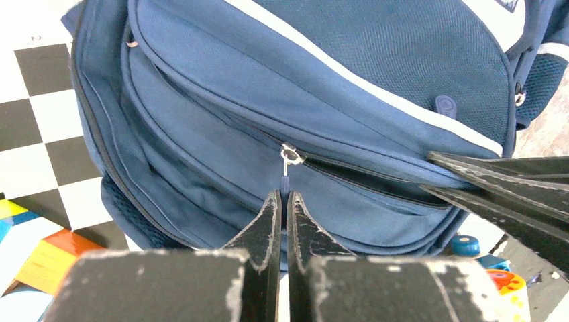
> how far away is the spot at pixel <474, 211> from the camera in this shot
In centimetres, please. Return JSON.
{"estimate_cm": 13.1}
> how far away is the spot at pixel <436, 31> from the camera in this shot
In centimetres, please. Return JSON.
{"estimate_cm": 17.7}
> how far away is the spot at pixel <457, 290> from the camera in this shot
In centimetres, please. Return JSON.
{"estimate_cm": 3.1}
> how far away is the spot at pixel <210, 41> from the camera in this shot
In centimetres, please. Return JSON.
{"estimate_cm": 15.2}
> how far away is the spot at pixel <355, 94> from the camera in this shot
In centimetres, please. Return JSON.
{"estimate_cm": 15.3}
> how far away is the spot at pixel <421, 192> from the camera in this shot
In centimetres, please. Return JSON.
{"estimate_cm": 16.7}
> How far into the scene is the spot at pixel <82, 163>, counting from the camera? In centimetres, please. Return JSON.
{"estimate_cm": 23.6}
